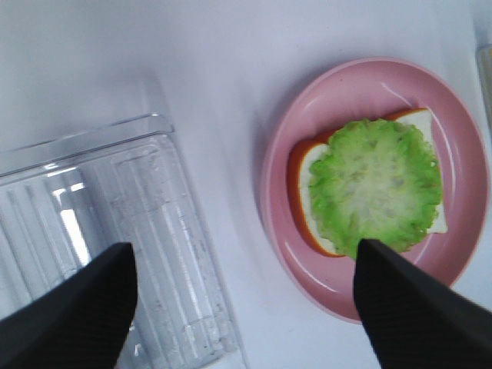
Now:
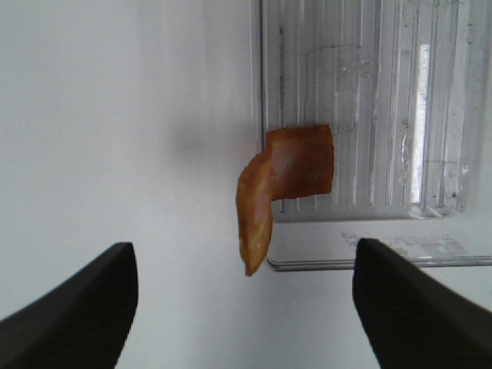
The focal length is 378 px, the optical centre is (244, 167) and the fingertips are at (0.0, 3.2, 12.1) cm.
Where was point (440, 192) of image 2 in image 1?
[208, 342]
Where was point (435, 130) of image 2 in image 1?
[185, 300]
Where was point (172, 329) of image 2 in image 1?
out of view
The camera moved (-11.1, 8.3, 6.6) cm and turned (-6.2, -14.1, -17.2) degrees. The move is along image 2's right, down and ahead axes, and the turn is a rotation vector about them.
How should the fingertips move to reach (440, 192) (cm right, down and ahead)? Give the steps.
Match in image 1: (208, 342)
Lens distortion: small
Corrected for the turn = (208, 342) rotated by (6.2, 14.1, 17.2) degrees = (258, 290)
Parallax in x = 258 - 440 = -182 px
Pixels from centre = 258 - 244 = 14 px
Depth = (focal length * move right - pixels from centre * move ahead) / parallax = (378 * (-11.1) - 14 * 6.6) / (-182) = (-4195.8 - 92.4) / (-182) = -4288.2 / (-182) = 23.6 cm
Right of the camera = (x - centre x) * depth / focal length = (440 - 244) * 23.6 / 378 = 12.2 cm
Down from the camera = (y - centre y) * depth / focal length = (192 - 167) * 23.6 / 378 = 1.6 cm
From the fingertips = (right, down, depth) - fingertips = (12.2, 1.6, 23.6) - (0.0, 3.2, 12.1) = (12.2, -1.6, 11.5) cm
Between the fingers? no
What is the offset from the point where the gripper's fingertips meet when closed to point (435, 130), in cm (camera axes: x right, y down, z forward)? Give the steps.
Match in image 1: (185, 300)
Lens distortion: small
Corrected for the turn = (185, 300) rotated by (6.2, 14.1, 17.2) degrees = (249, 245)
Parallax in x = 249 - 435 = -186 px
Pixels from centre = 249 - 244 = 5 px
Depth = (focal length * move right - pixels from centre * move ahead) / parallax = (378 * (-11.1) - 5 * 6.6) / (-186) = (-4195.8 - 33) / (-186) = -4228.8 / (-186) = 22.7 cm
Right of the camera ~ 11.3 cm
Down from the camera ~ -2.2 cm
From the fingertips = (right, down, depth) - fingertips = (11.3, -2.2, 22.7) - (0.0, 3.2, 12.1) = (11.3, -5.4, 10.6) cm
Between the fingers? no
